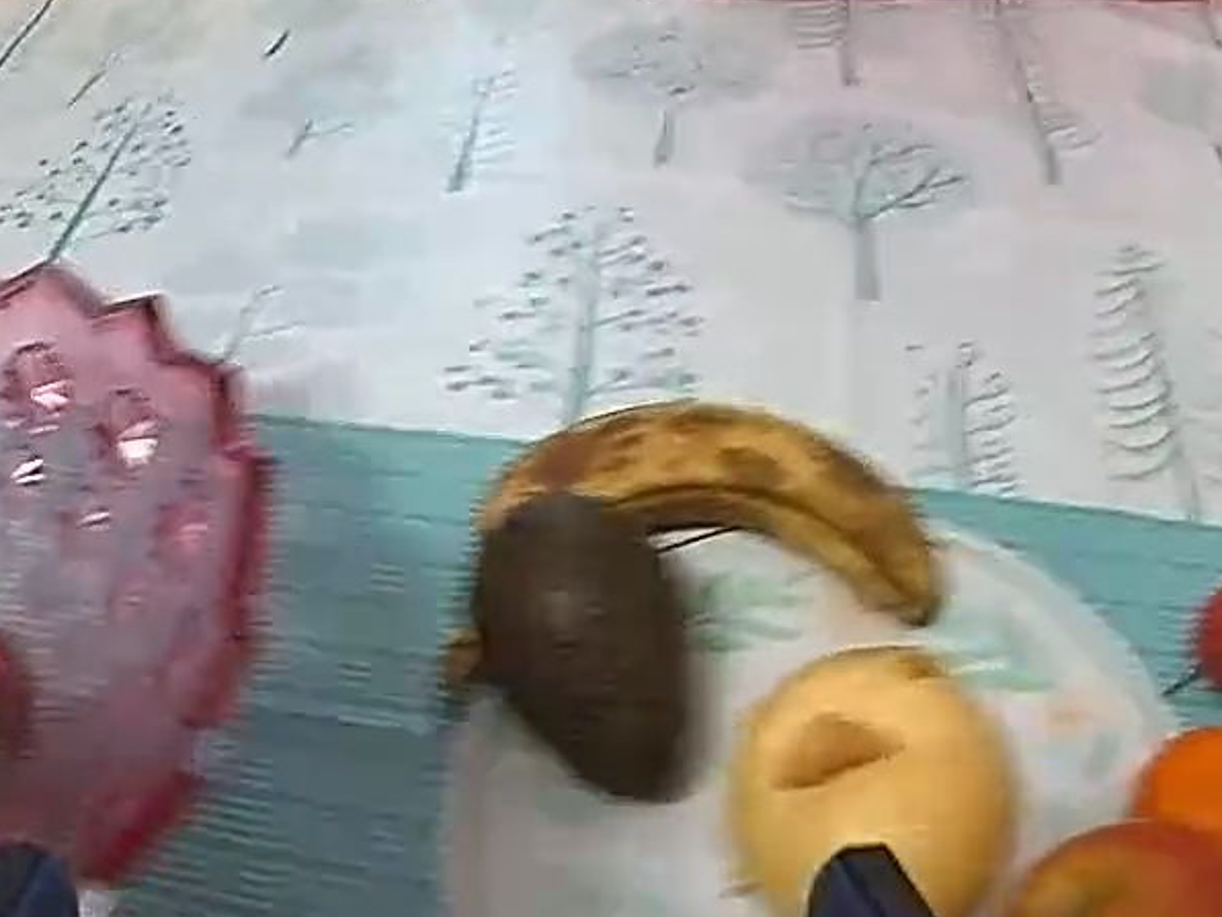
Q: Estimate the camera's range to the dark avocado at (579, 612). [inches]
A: 11.9
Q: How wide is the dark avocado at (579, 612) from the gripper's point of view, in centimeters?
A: 5.1
